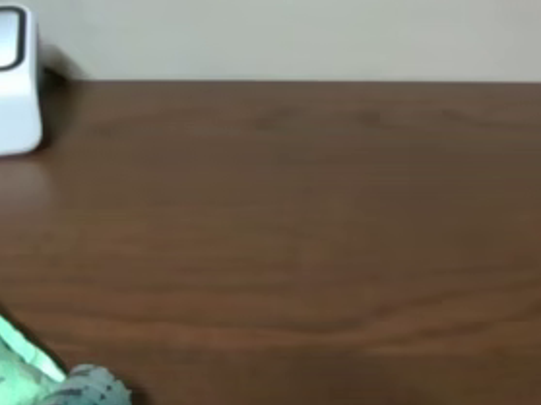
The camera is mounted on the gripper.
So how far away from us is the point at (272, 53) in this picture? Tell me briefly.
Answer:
23.1 in or so.
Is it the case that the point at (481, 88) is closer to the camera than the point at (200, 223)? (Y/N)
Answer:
N
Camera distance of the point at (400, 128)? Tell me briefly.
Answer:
Estimated at 20.6 in.
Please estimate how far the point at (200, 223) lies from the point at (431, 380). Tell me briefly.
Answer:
approx 6.9 in
